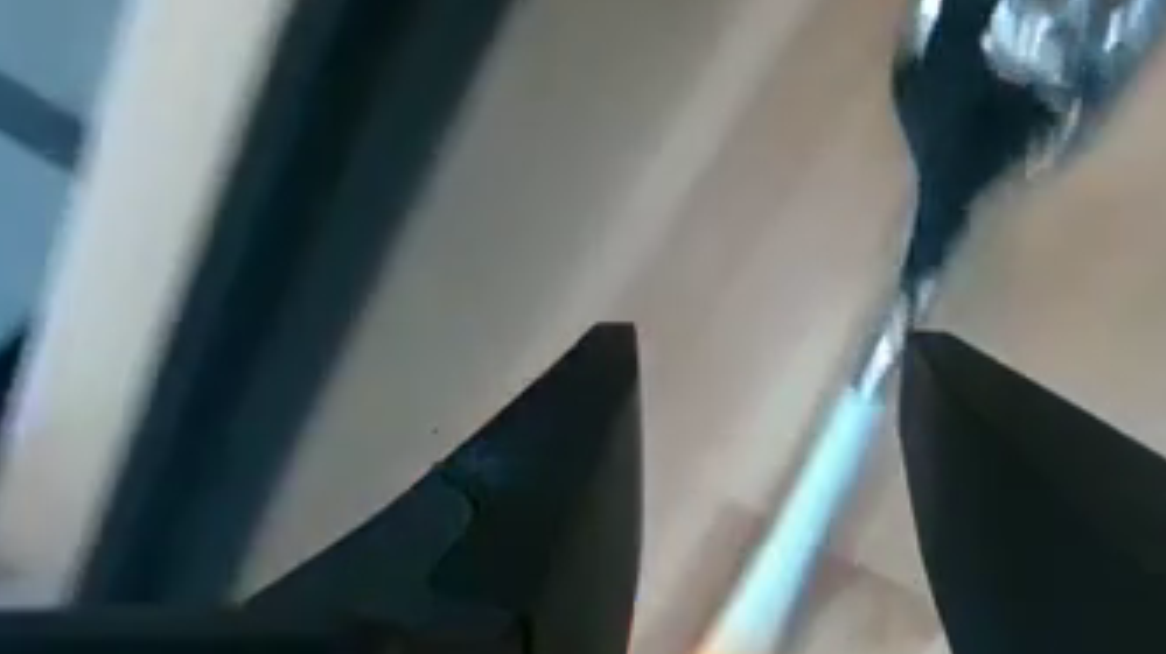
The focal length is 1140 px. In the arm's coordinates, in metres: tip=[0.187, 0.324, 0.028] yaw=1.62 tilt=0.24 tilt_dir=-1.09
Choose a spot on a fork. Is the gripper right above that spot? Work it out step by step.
Fork: at (996, 64)
Where the gripper would land: (813, 216)
Error right in the picture ≈ 0.020 m
Error up in the picture ≈ 0.021 m
Picture right, in the arm's axes = (cos(yaw), sin(yaw)) = (cos(1.62), sin(1.62)) = (-0.049, 0.999)
Picture up, in the arm's axes = (-sin(yaw), cos(yaw)) = (-0.999, -0.049)
Move = error right × picture right + error up × picture up = 0.020 × (-0.049, 0.999) + 0.021 × (-0.999, -0.049) = (-0.022, 0.019) m
New position = tip + move = (0.187, 0.324) + (-0.022, 0.019) = (0.165, 0.343) m
Distance to move = √((-0.022)² + 0.019²) = 0.029 m
Lined up (within 0.02 m)? 0.029 ≥ 0.02, so no
